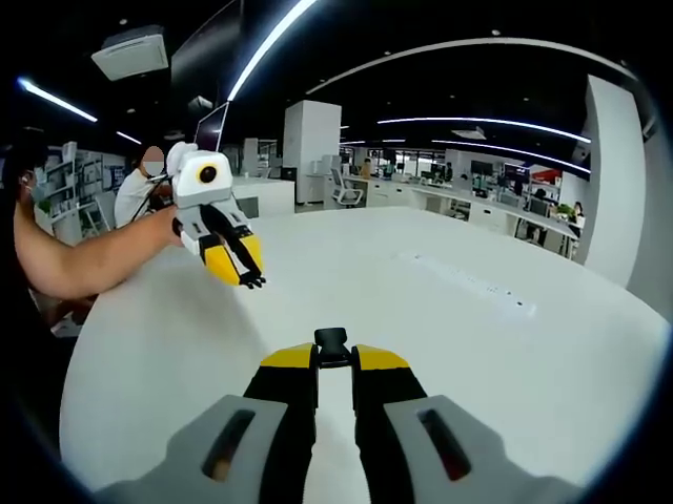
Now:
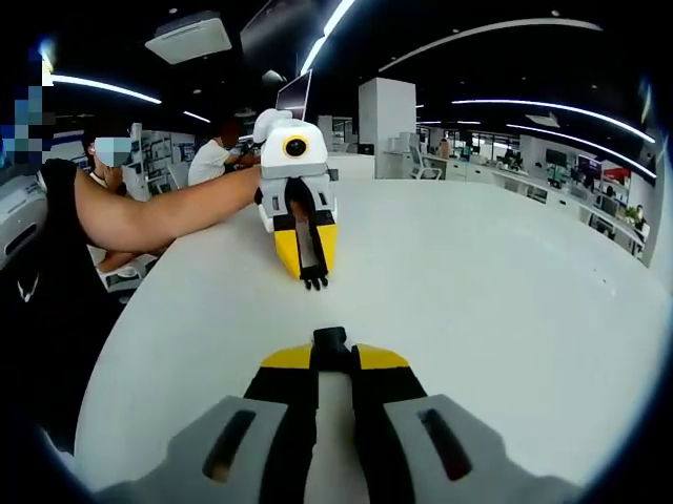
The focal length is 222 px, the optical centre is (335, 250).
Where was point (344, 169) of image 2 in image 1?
[264, 196]
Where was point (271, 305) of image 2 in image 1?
[172, 369]
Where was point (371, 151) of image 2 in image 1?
[294, 175]
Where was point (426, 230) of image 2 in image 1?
[317, 278]
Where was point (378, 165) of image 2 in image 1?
[299, 189]
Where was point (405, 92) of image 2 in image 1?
[330, 114]
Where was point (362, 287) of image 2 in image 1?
[243, 350]
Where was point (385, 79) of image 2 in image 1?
[312, 101]
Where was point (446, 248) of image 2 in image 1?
[332, 298]
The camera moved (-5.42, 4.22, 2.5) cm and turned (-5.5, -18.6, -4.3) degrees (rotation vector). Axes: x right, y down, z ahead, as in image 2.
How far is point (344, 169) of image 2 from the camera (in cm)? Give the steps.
Same point in image 1: (264, 196)
Lens distortion: small
With the camera's turn undone = (264, 196) rotated by (5.5, 18.6, 4.3) degrees = (342, 173)
Disparity in y = 173 − 169 = 4 px, too small to triangulate
Estimated depth ≈ 204.1 cm
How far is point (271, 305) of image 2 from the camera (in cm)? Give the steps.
Same point in image 1: (172, 369)
Lens distortion: too large to triangulate
Estimated depth ≈ 17.3 cm
